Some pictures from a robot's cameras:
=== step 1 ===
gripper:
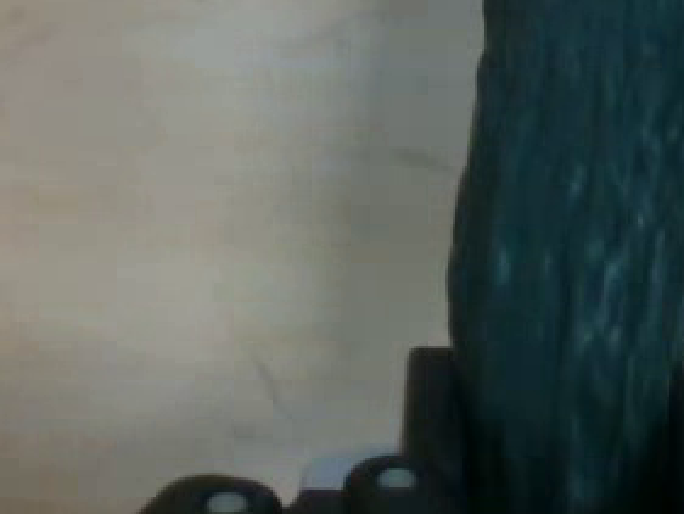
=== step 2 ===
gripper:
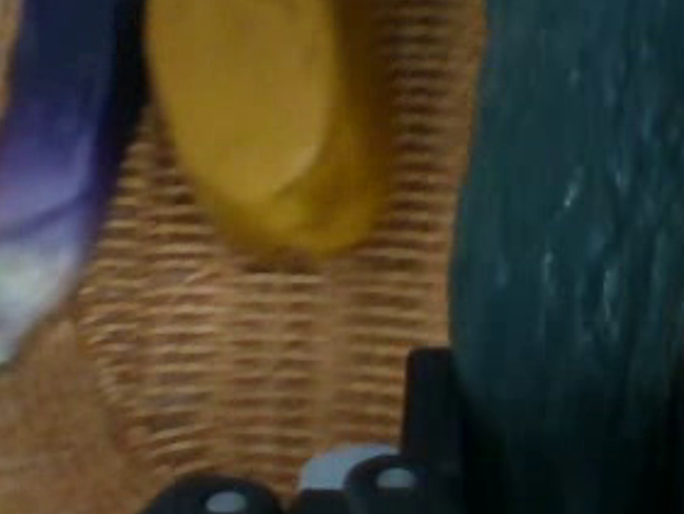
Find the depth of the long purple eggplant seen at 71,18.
37.5 cm
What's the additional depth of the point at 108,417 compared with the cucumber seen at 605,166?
21.7 cm
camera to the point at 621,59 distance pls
16.6 cm
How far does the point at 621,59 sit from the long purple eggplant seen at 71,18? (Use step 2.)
23.5 cm
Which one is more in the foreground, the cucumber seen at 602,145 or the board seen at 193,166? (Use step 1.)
the cucumber
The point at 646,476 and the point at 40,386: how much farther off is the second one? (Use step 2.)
20.7 cm
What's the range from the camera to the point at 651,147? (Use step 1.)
17.1 cm
